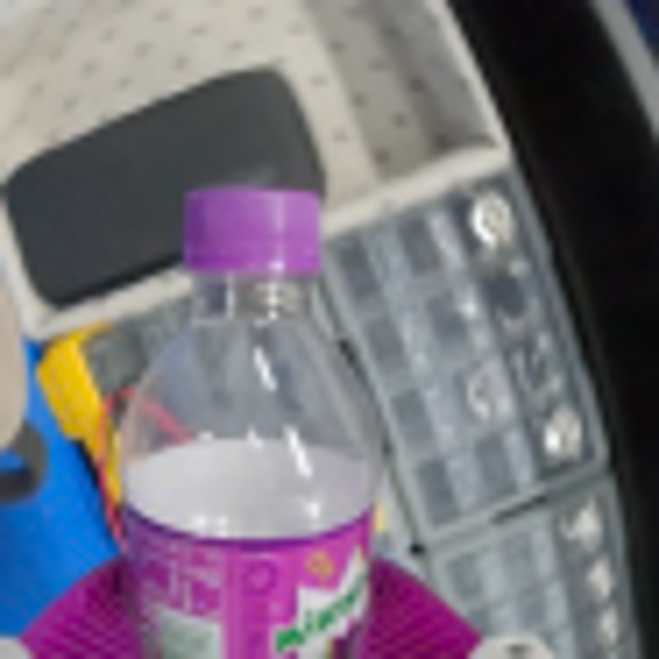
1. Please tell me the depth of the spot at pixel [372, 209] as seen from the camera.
Close to 384 mm.
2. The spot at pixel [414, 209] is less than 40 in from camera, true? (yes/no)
yes
